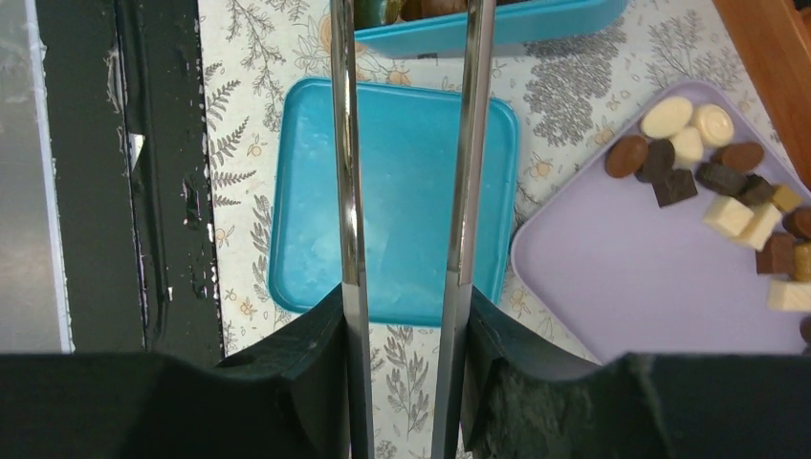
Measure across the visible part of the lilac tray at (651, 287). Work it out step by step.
Actual size ≈ 14.3 cm
Opposite edges: (594, 354), (716, 234)
Size in the image = √((716 − 594)² + (354 − 234)²) = 171 px
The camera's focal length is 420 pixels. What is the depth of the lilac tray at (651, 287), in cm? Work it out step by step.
Depth = focal length × actual size ÷ size in the image = 420 × 14.3 ÷ 171 = 35.1 cm
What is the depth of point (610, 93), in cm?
33.5
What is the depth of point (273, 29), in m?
0.324
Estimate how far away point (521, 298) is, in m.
0.343
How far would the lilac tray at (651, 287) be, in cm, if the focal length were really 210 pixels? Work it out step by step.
Depth = focal length × actual size ÷ size in the image = 210 × 14.3 ÷ 171 = 17.6 cm
